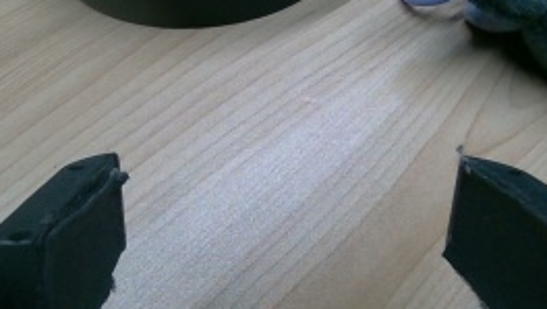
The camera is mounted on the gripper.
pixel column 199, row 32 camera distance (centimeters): 18.7
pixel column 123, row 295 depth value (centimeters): 12.5
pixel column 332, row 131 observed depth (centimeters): 15.9
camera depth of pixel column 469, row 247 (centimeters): 9.0
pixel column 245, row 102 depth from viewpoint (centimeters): 16.6
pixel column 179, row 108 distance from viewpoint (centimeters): 16.3
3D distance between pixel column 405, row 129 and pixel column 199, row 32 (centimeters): 9.2
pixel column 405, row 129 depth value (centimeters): 16.0
